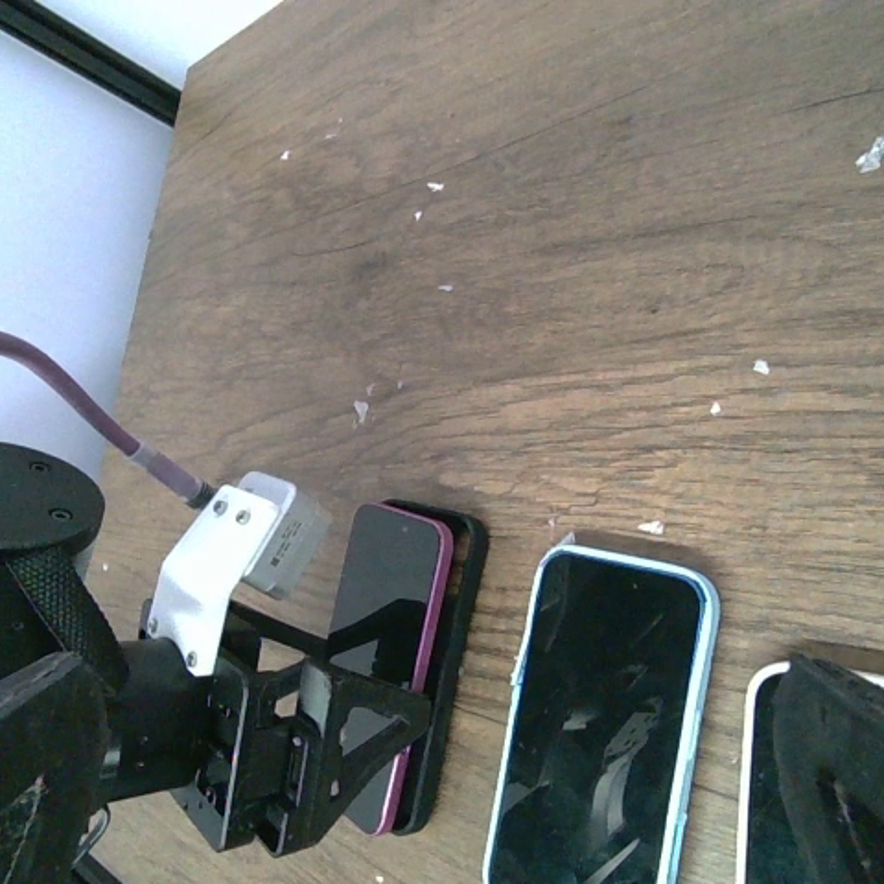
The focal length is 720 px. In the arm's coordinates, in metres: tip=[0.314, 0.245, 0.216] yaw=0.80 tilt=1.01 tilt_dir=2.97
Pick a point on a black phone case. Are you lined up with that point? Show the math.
Black phone case: at (428, 750)
Where the gripper would land, going straight down: (842, 698)
Gap right in the picture ≈ -0.171 m
Gap up in the picture ≈ -0.024 m
Picture right, in the arm's axes = (cos(yaw), sin(yaw)) = (cos(0.80), sin(0.80)) = (0.697, 0.717)
Picture up, in the arm's axes = (-sin(yaw), cos(yaw)) = (-0.717, 0.697)
Move = gap right × picture right + gap up × picture up = -0.171 × (0.697, 0.717) + (-0.024) × (-0.717, 0.697) = (-0.102, -0.139) m
Target = tip + move = (0.314, 0.245) + (-0.102, -0.139) = (0.212, 0.106) m
Distance to move = √((-0.102)² + (-0.139)²) = 0.172 m
Lined up (within 0.02 m)? 0.172 ≥ 0.02, so no
